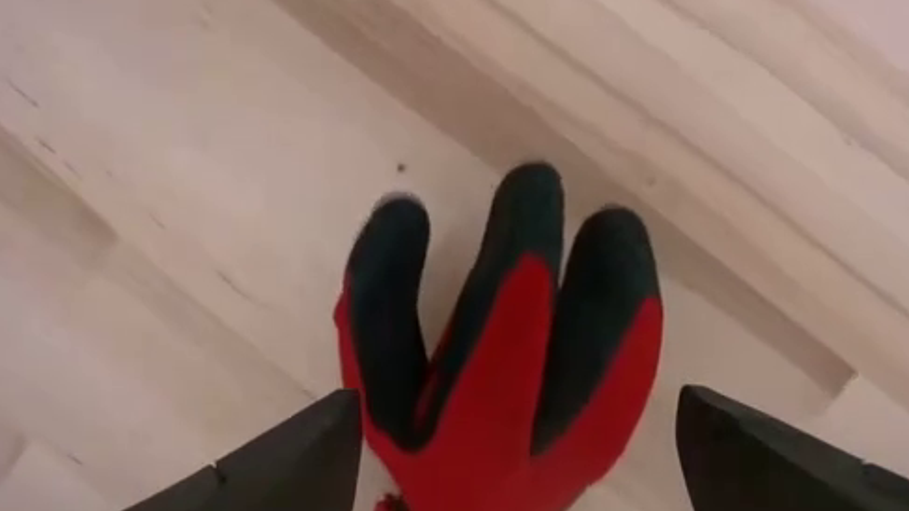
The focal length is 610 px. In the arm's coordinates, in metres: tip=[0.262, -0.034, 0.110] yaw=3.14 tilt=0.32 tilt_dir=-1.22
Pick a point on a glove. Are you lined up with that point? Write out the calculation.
Glove: at (516, 418)
Going straight down, the gripper lands at: (527, 369)
Offset right in the picture ≈ -0.003 m
Offset up in the picture ≈ -0.013 m
Picture right, in the arm's axes = (cos(yaw), sin(yaw)) = (cos(3.14), sin(3.14)) = (-1.000, 0.002)
Picture up, in the arm's axes = (-sin(yaw), cos(yaw)) = (-0.002, -1.000)
Move = offset right × picture right + offset up × picture up = -0.003 × (-1.000, 0.002) + (-0.013) × (-0.002, -1.000) = (0.003, 0.013) m
New position = tip + move = (0.262, -0.034) + (0.003, 0.013) = (0.265, -0.021) m
Length of the move = √(0.003² + 0.013²) = 0.013 m
Lined up (within 0.02 m)? 0.013 < 0.02, so yes
